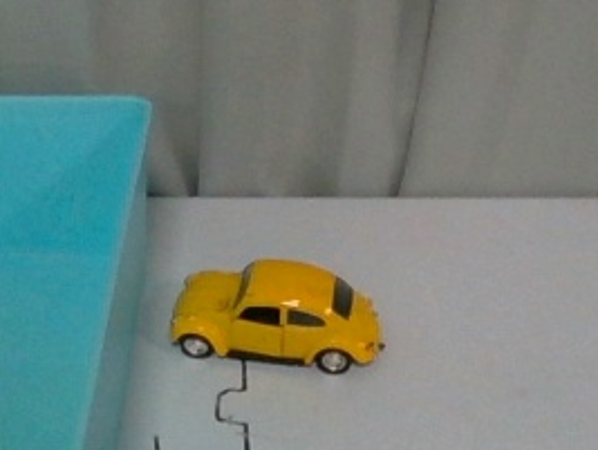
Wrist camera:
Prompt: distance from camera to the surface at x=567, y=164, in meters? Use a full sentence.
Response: From the lens, the surface at x=567, y=164 is about 0.568 m away.

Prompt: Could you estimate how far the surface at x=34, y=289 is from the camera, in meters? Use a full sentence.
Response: Looking through the camera, the surface at x=34, y=289 is about 0.488 m away.

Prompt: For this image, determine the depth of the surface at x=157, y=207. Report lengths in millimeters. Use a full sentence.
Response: The surface at x=157, y=207 appears at a camera distance of 555 mm.

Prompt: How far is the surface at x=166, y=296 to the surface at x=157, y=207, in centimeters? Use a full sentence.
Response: A straight line from the surface at x=166, y=296 to the surface at x=157, y=207 would be 8.4 cm long.

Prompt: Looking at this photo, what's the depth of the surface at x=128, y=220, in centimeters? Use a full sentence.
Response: Seen from the camera, the surface at x=128, y=220 lies at a depth of 38.1 cm.

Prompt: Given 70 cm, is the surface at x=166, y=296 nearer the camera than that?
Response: Yes

